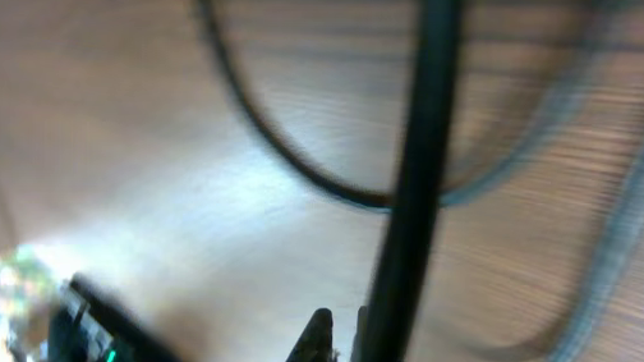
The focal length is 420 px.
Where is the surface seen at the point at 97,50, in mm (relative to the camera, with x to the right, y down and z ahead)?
(-148, -86, 282)

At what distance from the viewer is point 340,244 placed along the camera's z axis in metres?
0.191

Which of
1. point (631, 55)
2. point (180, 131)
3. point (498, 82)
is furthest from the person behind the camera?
point (180, 131)

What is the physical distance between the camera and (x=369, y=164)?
16.0 cm

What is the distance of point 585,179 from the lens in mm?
110

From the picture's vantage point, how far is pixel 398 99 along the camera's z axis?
0.140 m

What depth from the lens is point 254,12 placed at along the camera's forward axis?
0.171 meters

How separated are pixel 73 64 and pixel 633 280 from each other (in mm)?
363

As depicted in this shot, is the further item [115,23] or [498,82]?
[115,23]

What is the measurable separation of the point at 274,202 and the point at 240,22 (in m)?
0.086

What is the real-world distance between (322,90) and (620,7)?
98 mm

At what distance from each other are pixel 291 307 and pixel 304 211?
7.4 centimetres

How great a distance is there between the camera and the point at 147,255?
14.86 inches

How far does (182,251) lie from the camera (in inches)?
12.56

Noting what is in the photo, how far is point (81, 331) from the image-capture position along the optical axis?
0.557 m

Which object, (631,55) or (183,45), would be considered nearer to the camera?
(631,55)

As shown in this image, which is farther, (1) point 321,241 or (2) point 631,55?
(1) point 321,241

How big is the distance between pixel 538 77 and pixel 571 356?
0.093m

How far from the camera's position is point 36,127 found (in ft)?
1.484

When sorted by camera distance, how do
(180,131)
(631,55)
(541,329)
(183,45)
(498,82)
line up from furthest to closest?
(180,131)
(183,45)
(541,329)
(498,82)
(631,55)

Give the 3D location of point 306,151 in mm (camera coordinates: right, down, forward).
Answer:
(-7, -13, 182)

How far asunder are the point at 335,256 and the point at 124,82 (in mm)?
183

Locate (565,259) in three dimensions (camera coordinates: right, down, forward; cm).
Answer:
(7.4, 2.4, 12.2)
